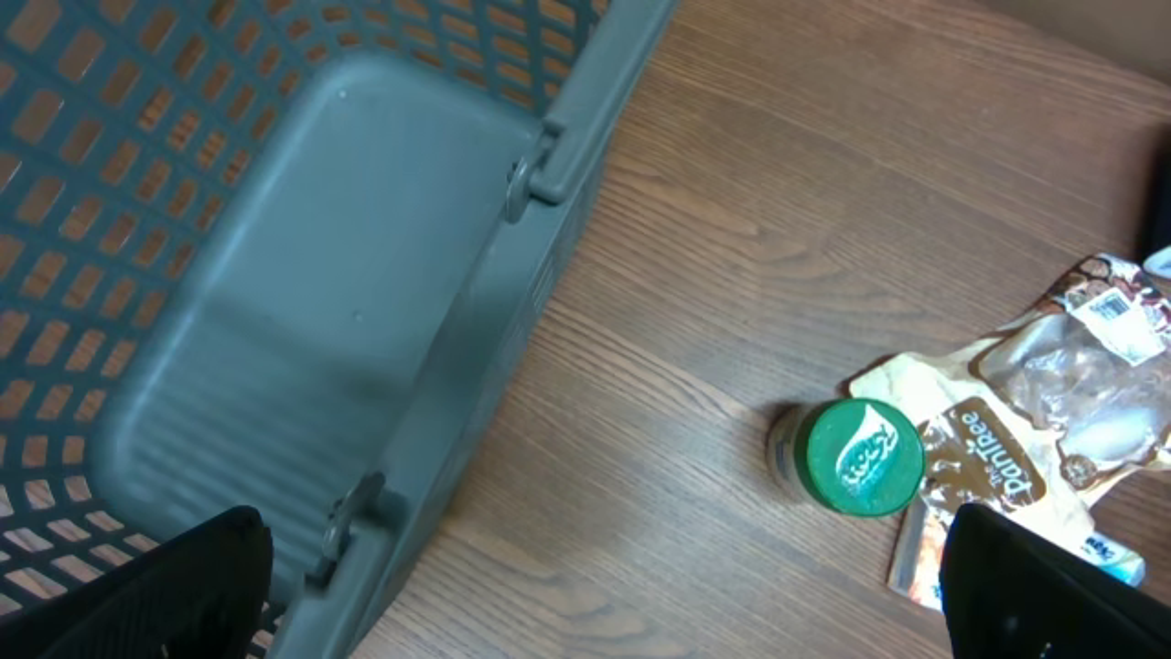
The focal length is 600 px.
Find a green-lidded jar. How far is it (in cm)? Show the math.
Position in the image: (860, 454)
Endpoints: (849, 399), (849, 515)
Apparent size = 515 − 399 = 116 px
Actual size ≈ 6.2 cm
Distance = focal length × actual size ÷ apparent size = 600 × 6.2 ÷ 116 = 32.1 cm
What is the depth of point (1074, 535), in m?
0.356
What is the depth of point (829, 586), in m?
0.393
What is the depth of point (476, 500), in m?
0.409
